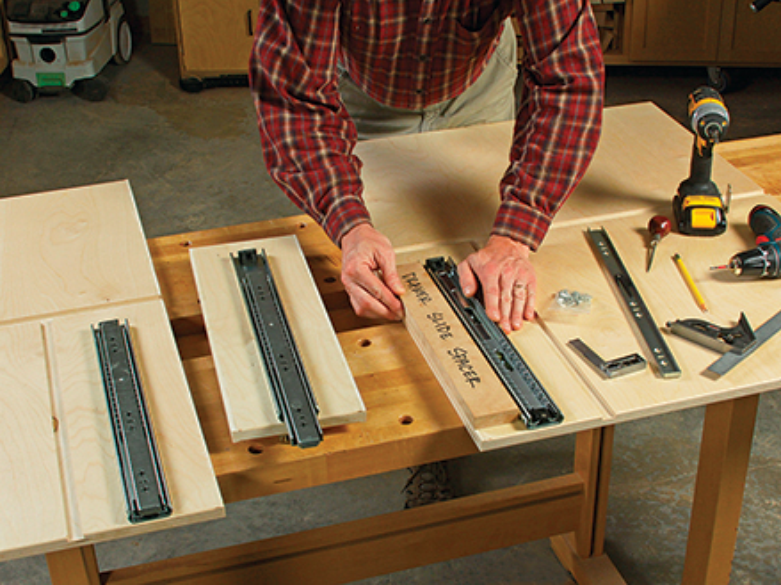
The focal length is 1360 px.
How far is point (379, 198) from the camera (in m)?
2.558
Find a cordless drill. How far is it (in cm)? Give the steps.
Location: (698, 184)
Endpoints: (698, 233), (708, 88)
Apparent size = √((708 − 698)² + (233 − 88)²) = 145 px
Physical size ≈ 25.8 cm
Distance = focal length × physical size / apparent size = 1360 × 25.8 / 145 = 242.0 cm
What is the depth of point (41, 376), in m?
2.073
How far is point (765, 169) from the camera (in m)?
2.702
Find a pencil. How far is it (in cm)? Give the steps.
Location: (689, 281)
Endpoints: (675, 255), (705, 310)
Apparent size = √((705 − 675)² + (310 − 255)²) = 63 px
Physical size ≈ 10.5 cm
Distance = focal length × physical size / apparent size = 1360 × 10.5 / 63 = 226.7 cm
